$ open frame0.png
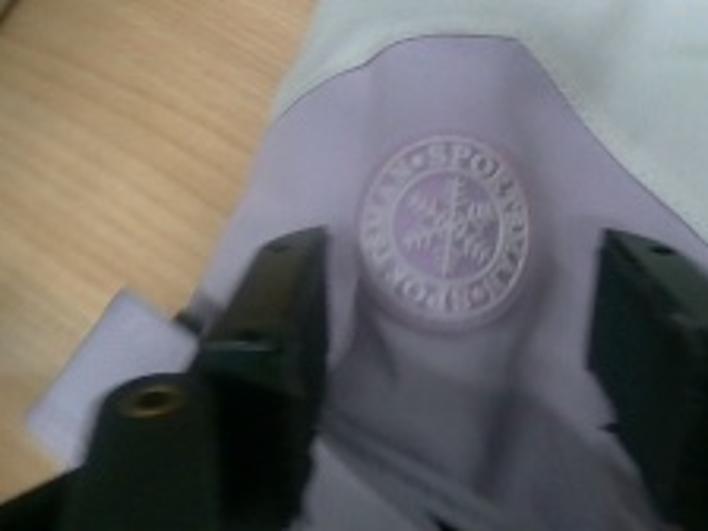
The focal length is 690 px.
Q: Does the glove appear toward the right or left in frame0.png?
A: right
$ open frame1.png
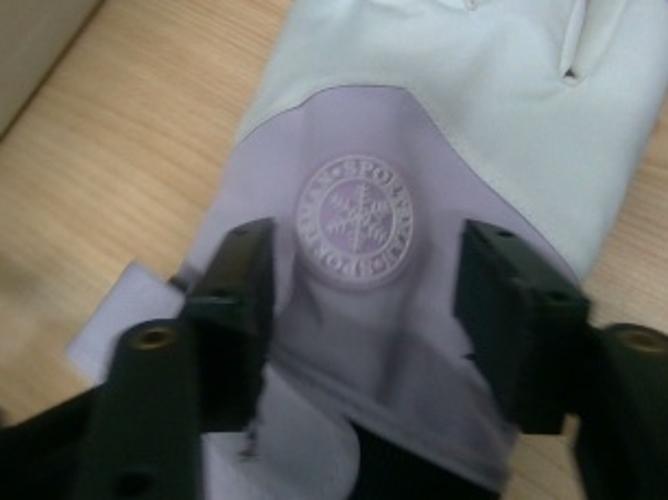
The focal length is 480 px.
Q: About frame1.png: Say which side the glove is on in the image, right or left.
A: right
